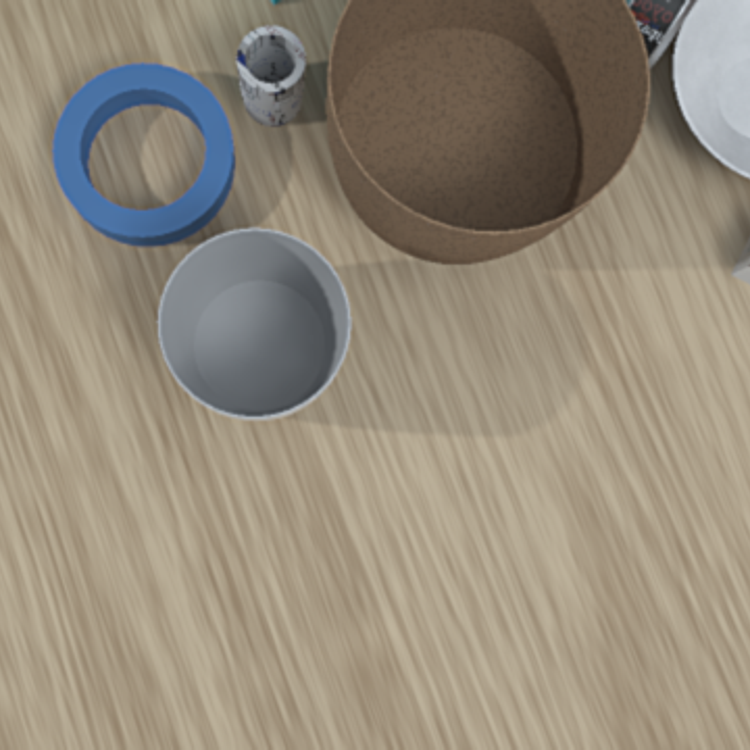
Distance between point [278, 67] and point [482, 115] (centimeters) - 13.2 centimetres
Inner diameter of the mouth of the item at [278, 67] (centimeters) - 3.0 centimetres
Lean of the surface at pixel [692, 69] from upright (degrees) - 49°
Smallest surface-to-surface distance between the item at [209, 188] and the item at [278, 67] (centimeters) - 1.5 centimetres
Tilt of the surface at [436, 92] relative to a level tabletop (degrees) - 0°
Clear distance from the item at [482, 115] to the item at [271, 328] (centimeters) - 4.2 centimetres
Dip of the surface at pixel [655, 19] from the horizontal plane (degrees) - 41°
